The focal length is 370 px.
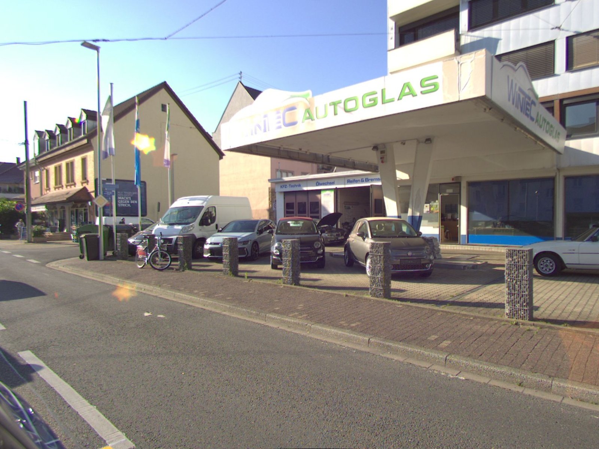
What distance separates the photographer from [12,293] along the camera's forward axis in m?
8.76

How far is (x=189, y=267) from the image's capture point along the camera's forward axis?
11682 mm

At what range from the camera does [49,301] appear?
7.73m

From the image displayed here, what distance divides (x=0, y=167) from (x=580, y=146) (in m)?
82.6

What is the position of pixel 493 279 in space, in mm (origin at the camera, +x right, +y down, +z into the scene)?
(4594, 1265, 8629)

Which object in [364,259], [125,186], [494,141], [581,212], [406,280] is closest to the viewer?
[406,280]

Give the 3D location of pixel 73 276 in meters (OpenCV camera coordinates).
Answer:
(-6.87, 1.55, 11.74)

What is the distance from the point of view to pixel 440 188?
17369 millimetres

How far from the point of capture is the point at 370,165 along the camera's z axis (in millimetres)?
18034

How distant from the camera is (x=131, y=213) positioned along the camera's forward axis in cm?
3095

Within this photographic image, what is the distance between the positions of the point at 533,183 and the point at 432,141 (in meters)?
6.22

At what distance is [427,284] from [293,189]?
1732 cm

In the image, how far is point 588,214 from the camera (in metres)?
13.5

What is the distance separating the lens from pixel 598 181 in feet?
43.4

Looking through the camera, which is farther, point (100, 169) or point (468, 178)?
point (100, 169)

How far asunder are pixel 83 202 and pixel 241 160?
19615 mm

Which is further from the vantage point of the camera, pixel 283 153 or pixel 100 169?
pixel 100 169

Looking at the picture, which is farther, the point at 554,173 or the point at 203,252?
the point at 554,173

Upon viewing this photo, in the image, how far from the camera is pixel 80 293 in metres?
8.63

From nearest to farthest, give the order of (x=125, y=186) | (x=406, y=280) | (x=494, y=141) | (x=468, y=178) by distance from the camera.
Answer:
(x=406, y=280)
(x=494, y=141)
(x=468, y=178)
(x=125, y=186)

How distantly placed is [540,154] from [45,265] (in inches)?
784

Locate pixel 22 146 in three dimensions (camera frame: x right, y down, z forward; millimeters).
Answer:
(-20408, -5592, 28649)

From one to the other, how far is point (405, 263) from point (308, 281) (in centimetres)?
233
